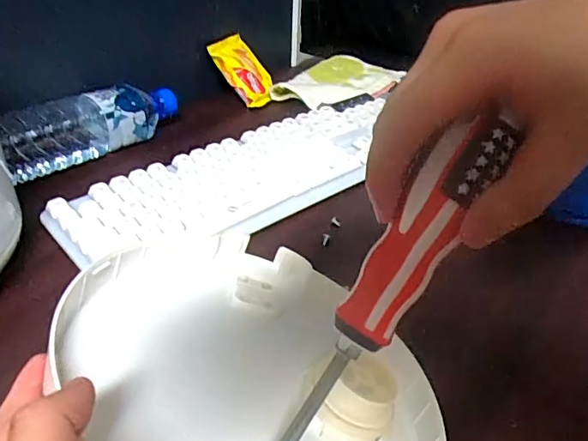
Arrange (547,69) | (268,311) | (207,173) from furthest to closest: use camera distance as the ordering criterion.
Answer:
(207,173) → (268,311) → (547,69)

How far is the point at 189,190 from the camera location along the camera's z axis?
0.45 meters

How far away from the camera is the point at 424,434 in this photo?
276 mm

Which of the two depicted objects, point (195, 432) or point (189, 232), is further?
point (189, 232)

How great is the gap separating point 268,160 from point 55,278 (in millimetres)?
216

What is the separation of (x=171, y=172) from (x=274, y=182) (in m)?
0.10

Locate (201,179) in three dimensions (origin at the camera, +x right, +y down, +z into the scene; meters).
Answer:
(-0.085, -0.038, 0.465)

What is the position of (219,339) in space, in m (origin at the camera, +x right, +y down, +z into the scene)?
(-0.044, 0.070, 0.296)

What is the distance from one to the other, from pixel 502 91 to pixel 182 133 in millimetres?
527

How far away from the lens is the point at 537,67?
17.6 cm

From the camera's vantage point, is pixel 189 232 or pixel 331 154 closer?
pixel 189 232

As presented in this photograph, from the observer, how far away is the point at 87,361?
0.24 metres

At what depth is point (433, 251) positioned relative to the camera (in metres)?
0.19

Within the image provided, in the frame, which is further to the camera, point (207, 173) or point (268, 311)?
point (207, 173)

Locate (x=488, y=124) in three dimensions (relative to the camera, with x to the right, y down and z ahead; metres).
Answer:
(0.071, -0.035, 0.182)

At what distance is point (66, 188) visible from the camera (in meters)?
0.52

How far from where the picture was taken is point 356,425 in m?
0.26

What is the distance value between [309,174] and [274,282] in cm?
15.6

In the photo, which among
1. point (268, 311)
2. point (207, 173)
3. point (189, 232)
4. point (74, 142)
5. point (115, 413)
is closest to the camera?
point (115, 413)

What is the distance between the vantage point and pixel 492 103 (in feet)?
0.59

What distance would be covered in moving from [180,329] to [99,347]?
0.05 metres

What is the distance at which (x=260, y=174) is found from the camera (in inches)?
18.66
